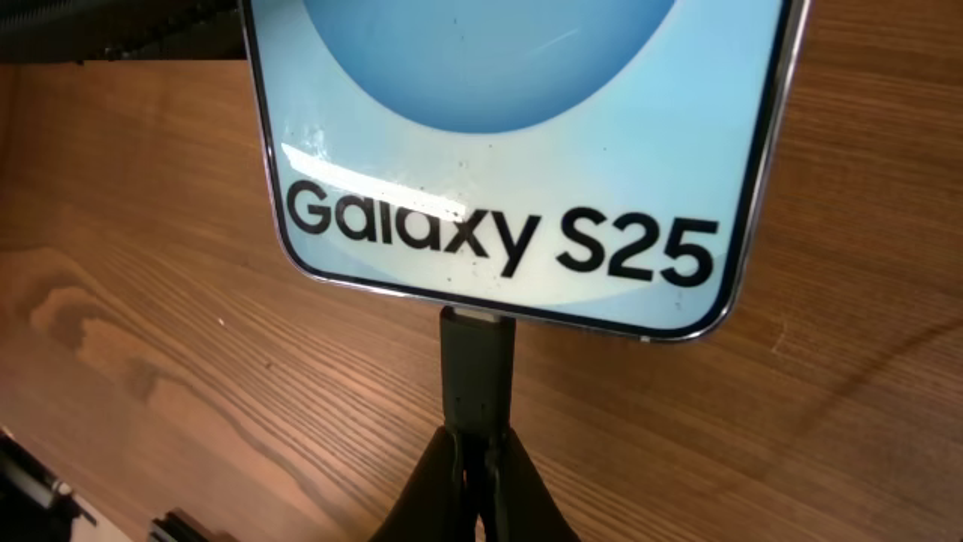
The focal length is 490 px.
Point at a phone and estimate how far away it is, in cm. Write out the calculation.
Position in the image: (519, 142)
Endpoints: (267, 170), (768, 170)
Apparent span = 768 − 267 = 501 px
True span ≈ 6.9 cm
Distance = focal length × true span ÷ apparent span = 490 × 6.9 ÷ 501 = 6.7 cm
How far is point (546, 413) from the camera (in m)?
0.329
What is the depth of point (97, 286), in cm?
51.3
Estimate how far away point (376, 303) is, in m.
0.380
